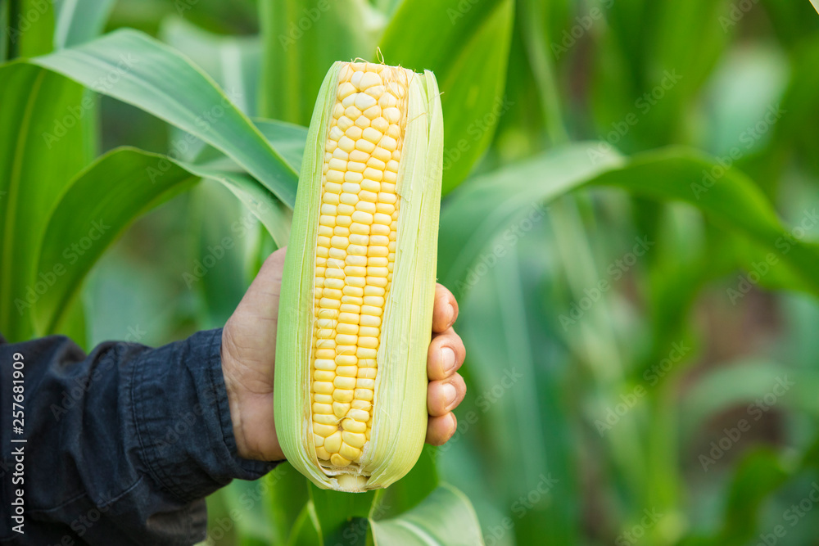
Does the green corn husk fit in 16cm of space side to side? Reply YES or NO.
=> YES
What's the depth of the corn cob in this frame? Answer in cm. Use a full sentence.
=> Seen from the camera, the corn cob lies at a depth of 41.1cm.
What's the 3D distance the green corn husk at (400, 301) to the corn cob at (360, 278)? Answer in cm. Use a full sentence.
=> The Euclidean distance from the green corn husk at (400, 301) to the corn cob at (360, 278) measures 2.1cm.
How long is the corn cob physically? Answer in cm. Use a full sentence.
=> From one end to the other, the corn cob is roughly 20.1cm.
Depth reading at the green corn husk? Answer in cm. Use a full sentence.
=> Measured from the camera, the green corn husk is 41.0cm away.
